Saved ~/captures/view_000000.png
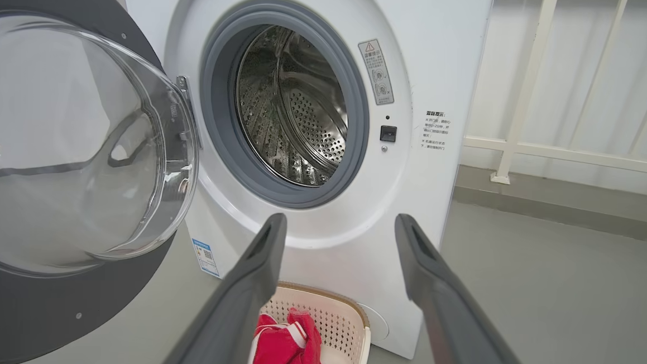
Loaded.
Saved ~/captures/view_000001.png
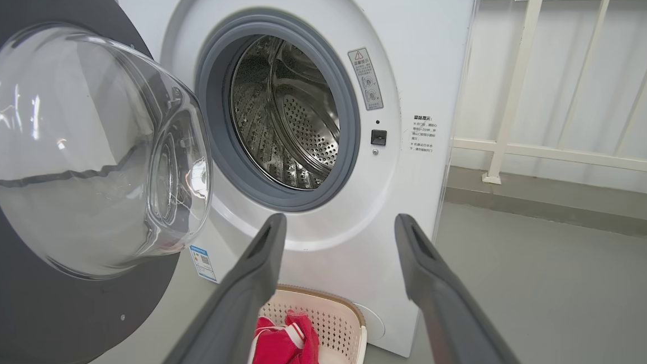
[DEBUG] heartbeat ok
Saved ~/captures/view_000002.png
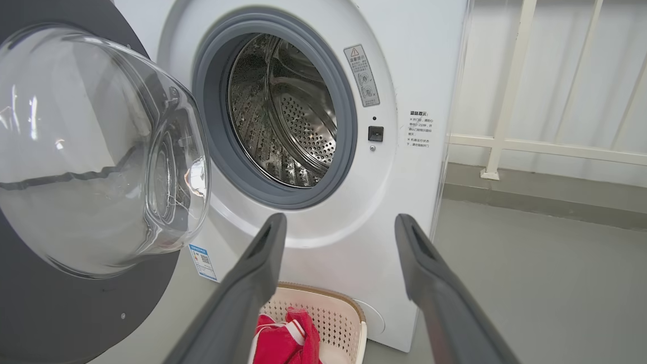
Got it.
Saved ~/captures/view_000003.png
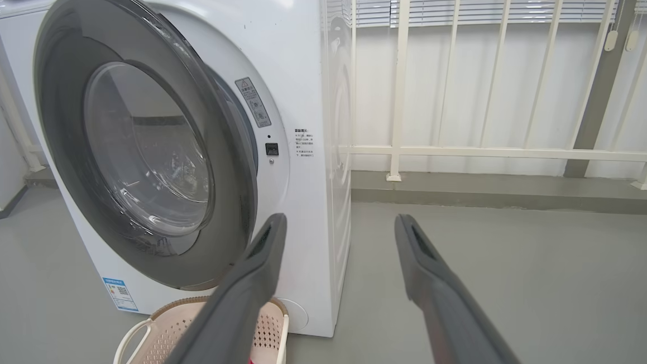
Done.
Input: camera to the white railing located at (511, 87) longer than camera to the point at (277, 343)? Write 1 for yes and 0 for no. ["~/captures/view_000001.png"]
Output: 1
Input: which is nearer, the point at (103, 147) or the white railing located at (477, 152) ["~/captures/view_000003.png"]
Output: The point at (103, 147), I think.
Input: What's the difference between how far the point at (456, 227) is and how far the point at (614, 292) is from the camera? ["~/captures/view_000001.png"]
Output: 327mm farther.
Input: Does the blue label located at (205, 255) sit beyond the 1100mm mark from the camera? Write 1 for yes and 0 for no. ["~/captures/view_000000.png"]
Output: 0
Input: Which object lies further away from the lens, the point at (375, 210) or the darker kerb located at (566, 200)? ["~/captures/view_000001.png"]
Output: I'd go with the darker kerb located at (566, 200).
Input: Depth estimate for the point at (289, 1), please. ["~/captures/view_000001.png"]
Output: It's roughly 383mm from the lens.
